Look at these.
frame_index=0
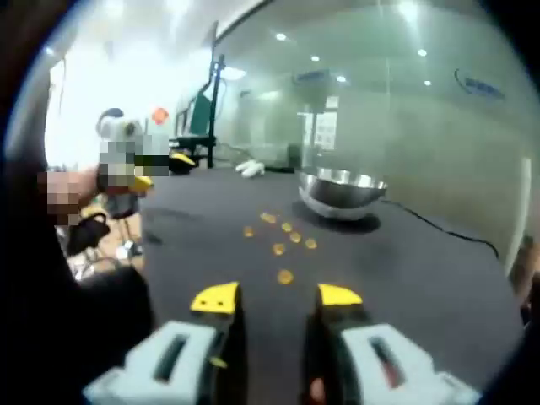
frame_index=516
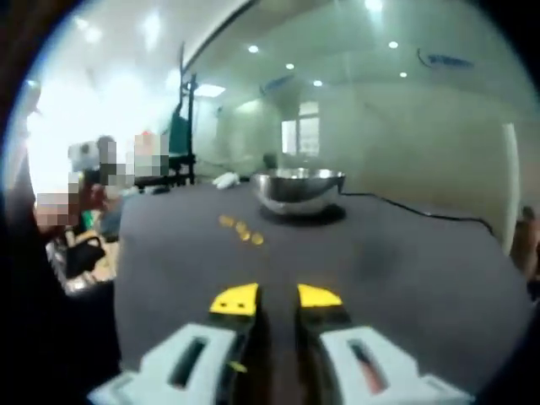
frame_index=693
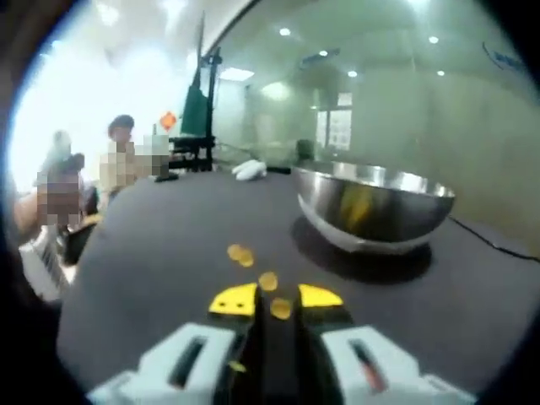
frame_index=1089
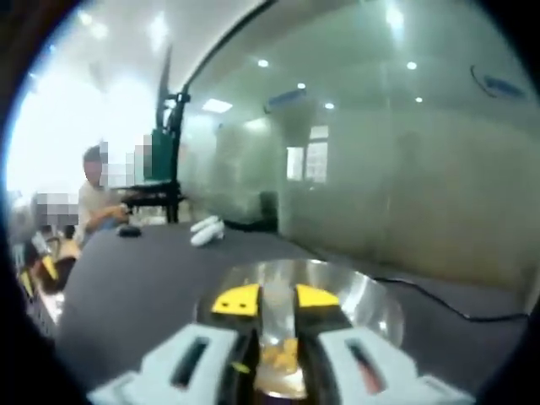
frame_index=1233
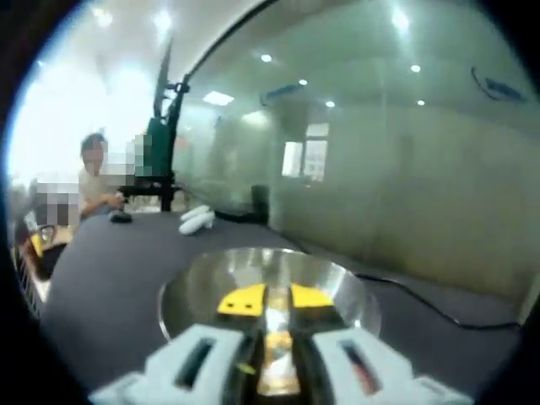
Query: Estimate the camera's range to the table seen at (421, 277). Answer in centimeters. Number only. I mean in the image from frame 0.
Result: 17.4
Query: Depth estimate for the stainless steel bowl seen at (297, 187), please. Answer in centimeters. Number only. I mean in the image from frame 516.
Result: 28.4
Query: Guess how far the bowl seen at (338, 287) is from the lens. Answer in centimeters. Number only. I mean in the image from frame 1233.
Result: 18.2
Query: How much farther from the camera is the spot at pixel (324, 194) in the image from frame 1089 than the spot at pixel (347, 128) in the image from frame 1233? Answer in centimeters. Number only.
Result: 10.1
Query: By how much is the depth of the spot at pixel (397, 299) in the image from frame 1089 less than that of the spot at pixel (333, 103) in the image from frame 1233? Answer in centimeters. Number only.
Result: 22.7
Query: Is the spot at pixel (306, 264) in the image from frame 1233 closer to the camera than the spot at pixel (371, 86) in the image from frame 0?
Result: Yes.
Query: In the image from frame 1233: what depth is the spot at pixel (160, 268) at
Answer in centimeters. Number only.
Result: 28.0
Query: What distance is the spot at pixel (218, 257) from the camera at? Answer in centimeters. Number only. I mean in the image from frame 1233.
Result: 20.0
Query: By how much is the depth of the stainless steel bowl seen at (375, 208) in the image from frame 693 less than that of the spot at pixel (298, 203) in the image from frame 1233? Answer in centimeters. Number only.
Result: 49.6
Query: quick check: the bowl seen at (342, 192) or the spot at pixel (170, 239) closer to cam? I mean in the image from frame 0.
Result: spot at pixel (170, 239)
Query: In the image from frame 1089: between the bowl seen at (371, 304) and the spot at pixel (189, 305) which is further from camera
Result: spot at pixel (189, 305)
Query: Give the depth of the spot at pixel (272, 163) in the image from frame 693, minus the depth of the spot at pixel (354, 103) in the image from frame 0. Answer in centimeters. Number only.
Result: 35.4
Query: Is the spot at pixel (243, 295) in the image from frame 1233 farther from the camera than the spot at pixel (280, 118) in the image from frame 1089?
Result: No.
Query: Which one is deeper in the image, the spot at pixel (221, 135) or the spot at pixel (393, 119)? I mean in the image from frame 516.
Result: spot at pixel (221, 135)
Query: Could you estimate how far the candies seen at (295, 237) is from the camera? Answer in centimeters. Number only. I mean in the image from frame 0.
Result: 28.0
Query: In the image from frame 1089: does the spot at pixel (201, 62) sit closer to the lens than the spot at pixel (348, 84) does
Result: No.
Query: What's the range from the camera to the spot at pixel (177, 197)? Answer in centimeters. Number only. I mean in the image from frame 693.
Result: 36.8
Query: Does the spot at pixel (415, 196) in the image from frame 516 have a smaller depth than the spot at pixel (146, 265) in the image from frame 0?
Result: No.
